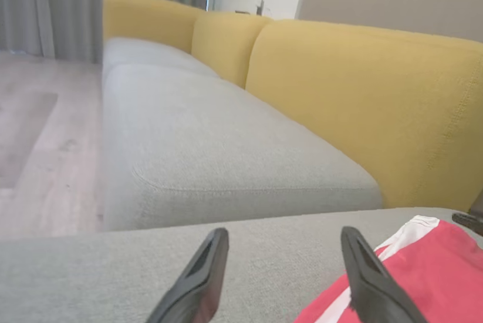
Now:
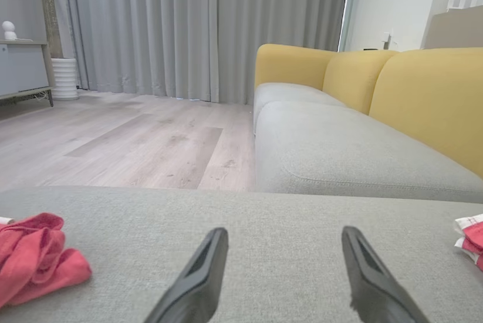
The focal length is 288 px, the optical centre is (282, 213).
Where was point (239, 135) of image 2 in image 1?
[85, 105]
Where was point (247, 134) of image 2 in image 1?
[96, 104]
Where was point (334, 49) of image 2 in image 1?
[202, 4]
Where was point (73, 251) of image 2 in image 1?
out of view
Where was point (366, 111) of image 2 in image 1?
[242, 84]
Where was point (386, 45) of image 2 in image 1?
[259, 10]
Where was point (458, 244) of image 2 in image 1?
hidden
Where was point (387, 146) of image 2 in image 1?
[271, 134]
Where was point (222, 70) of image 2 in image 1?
[56, 15]
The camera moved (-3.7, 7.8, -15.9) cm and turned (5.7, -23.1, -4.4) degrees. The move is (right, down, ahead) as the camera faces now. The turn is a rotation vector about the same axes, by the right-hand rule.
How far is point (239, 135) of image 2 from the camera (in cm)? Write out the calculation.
Same point in image 1: (85, 105)
Lens distortion: too large to triangulate
Depth: about 212.2 cm
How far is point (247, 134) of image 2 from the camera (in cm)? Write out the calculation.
Same point in image 1: (96, 104)
Lens distortion: too large to triangulate
Depth: about 217.5 cm
